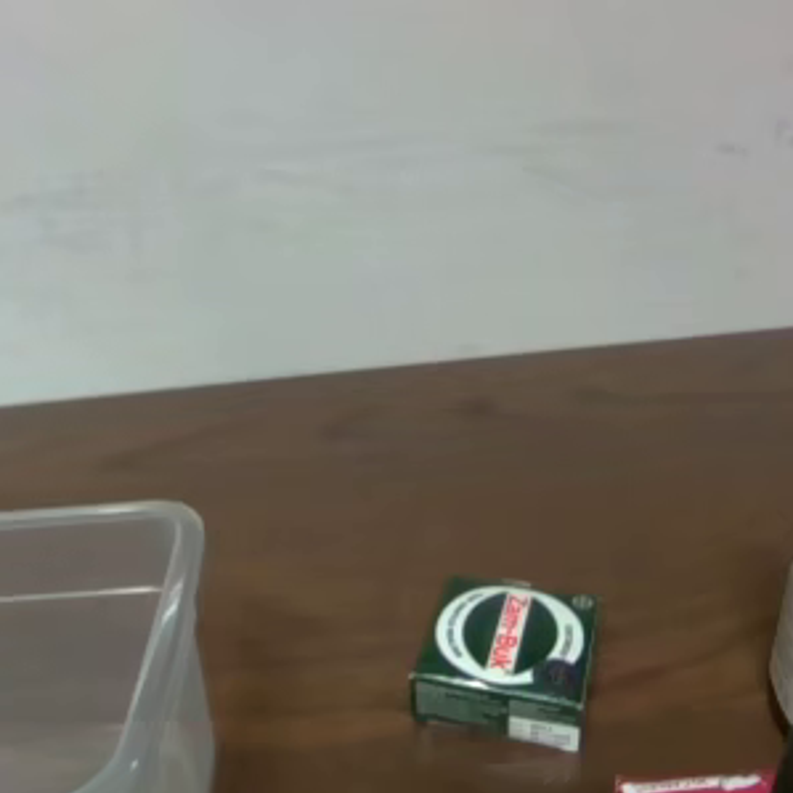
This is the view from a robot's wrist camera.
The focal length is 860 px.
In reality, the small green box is 61 millimetres wide.
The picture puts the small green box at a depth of 322 millimetres.
